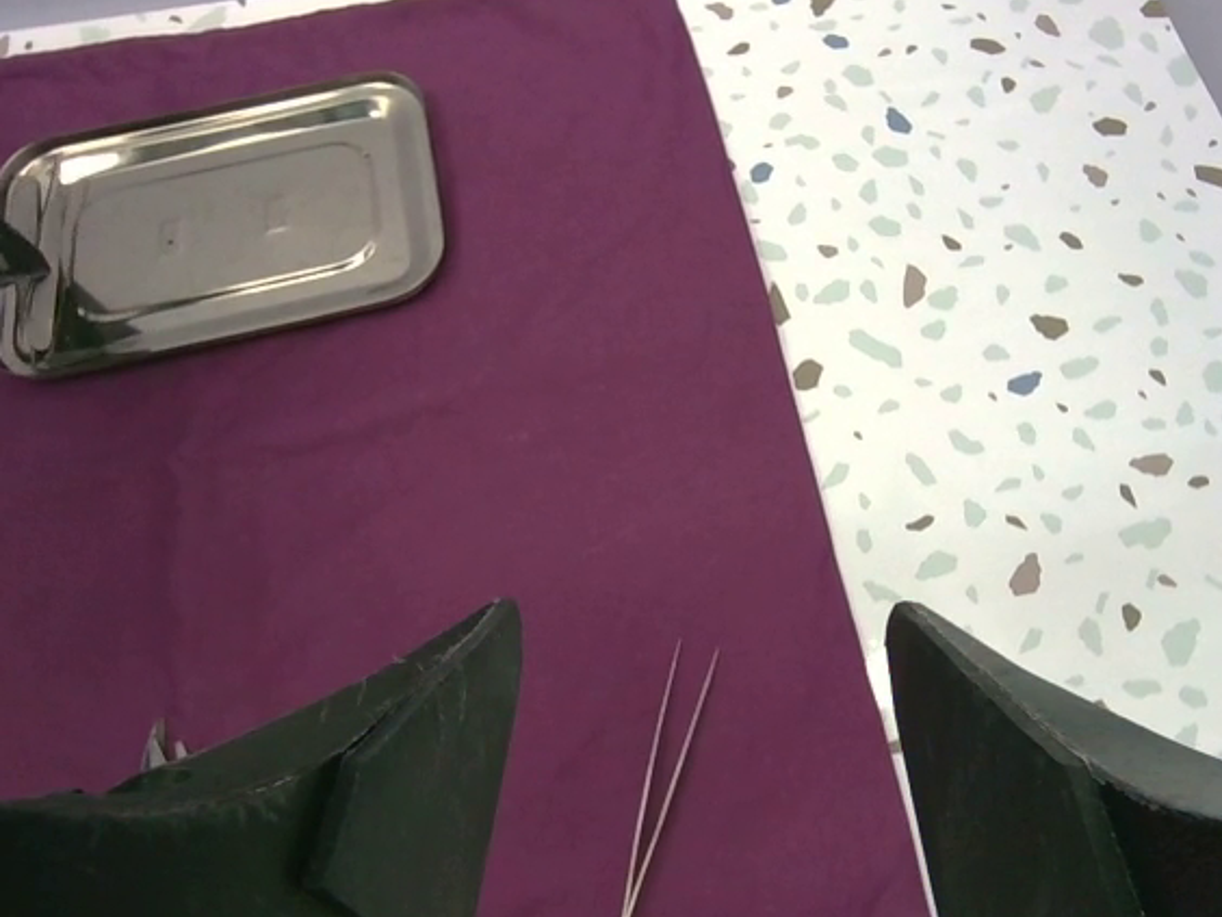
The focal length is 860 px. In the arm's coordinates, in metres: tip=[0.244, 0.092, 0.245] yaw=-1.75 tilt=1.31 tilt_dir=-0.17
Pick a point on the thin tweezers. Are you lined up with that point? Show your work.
Thin tweezers: pixel (666, 803)
Where the gripper would land if lowered straight down: (733, 793)
Offset right in the picture ≈ -0.028 m
Offset up in the picture ≈ -0.004 m
Picture right, in the arm's axes = (cos(yaw), sin(yaw)) = (cos(-1.75), sin(-1.75)) = (-0.178, -0.984)
Picture up, in the arm's axes = (-sin(yaw), cos(yaw)) = (0.984, -0.178)
Move = offset right * picture right + offset up * picture up = -0.028 * (-0.178, -0.984) + (-0.004) * (0.984, -0.178) = (0.001, 0.028) m
New position = tip + move = (0.244, 0.092) + (0.001, 0.028) = (0.245, 0.120) m
Length of the move = sqrt(0.001^2 + 0.028^2) = 0.028 m
Lined up (within 0.02 m)? 0.028 >= 0.02, so no
